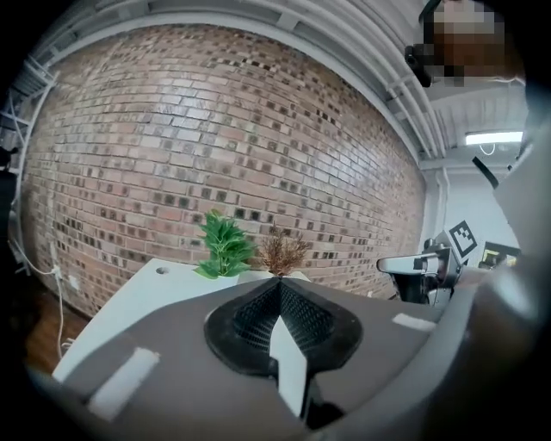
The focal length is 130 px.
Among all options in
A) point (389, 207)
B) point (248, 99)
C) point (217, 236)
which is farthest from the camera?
point (389, 207)

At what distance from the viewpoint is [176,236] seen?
0.503 m

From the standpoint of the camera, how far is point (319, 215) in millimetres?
767

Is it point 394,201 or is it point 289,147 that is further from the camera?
point 394,201

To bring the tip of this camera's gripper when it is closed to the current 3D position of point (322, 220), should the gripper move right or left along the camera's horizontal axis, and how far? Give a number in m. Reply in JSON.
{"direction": "right", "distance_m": 0.273}

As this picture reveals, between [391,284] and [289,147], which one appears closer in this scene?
[289,147]

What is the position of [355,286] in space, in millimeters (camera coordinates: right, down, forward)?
(729, 648, 1021)

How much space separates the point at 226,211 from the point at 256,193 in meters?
0.163

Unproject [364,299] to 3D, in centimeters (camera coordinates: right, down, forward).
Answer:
(5.2, 4.9, 6.1)

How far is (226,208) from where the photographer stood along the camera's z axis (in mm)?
575

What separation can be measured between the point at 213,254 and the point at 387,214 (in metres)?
1.523

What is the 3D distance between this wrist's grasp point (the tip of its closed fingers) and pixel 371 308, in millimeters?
72

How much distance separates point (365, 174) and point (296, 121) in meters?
0.678

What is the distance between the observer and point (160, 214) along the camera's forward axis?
467 millimetres

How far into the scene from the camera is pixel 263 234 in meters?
0.653

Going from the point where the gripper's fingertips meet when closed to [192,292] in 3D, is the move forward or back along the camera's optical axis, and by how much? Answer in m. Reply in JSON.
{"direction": "forward", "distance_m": 0.265}

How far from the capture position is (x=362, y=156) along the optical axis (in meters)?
0.865

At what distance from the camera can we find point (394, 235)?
48.01 inches

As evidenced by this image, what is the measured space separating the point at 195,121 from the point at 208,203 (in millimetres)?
399

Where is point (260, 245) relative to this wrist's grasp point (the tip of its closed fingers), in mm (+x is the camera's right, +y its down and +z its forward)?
(-93, 90, 544)

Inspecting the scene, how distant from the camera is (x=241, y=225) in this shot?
60.9cm

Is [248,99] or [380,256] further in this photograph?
[380,256]

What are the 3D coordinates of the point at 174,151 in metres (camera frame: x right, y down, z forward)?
(-0.459, -0.296, 0.455)

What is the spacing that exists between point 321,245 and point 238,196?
0.587 m

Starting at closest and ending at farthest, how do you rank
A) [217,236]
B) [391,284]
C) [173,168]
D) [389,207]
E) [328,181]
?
[217,236] → [173,168] → [328,181] → [389,207] → [391,284]

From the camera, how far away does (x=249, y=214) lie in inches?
24.27

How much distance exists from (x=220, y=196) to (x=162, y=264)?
16.37 inches
